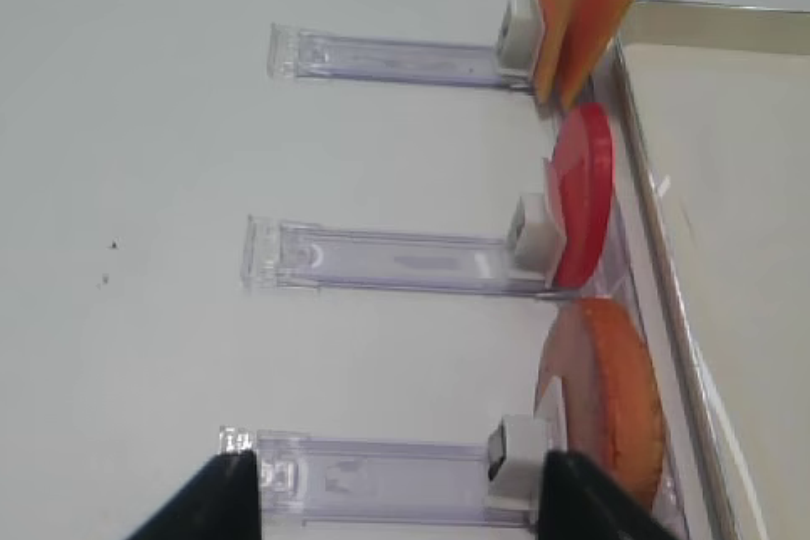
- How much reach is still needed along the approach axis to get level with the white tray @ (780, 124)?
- 377mm
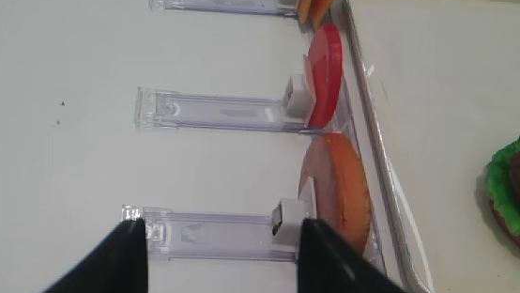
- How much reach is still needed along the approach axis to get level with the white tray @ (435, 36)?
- 377mm
